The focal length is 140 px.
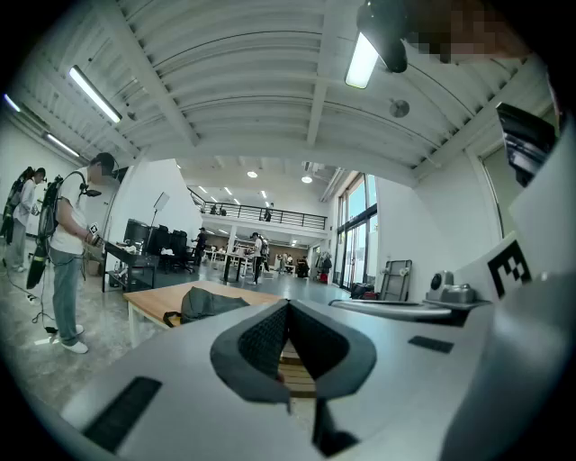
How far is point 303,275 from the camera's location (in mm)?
6286

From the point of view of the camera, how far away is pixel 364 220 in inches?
164.50

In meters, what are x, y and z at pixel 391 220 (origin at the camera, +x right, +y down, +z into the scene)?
(2.294, -0.253, 2.558)

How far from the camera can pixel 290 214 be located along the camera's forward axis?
6449 mm

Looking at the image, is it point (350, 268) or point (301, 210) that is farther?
point (301, 210)

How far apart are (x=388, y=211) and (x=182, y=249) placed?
5597 millimetres

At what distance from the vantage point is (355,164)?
181.0 centimetres

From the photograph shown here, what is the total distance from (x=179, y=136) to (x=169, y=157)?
480 millimetres

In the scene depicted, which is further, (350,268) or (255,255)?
(350,268)

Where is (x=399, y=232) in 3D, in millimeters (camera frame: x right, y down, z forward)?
(2241, 24, 2259)

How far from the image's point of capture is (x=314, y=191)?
6.576 meters

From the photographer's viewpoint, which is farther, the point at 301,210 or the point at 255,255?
the point at 301,210

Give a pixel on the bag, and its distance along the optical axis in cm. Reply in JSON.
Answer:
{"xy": [210, 303], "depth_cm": 74.5}

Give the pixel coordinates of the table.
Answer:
(148,298)

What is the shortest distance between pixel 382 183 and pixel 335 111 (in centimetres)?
254.0

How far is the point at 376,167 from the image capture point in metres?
1.791

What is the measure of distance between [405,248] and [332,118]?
97.01 inches

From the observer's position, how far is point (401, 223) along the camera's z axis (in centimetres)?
221.7

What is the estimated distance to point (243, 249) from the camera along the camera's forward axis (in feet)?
12.551
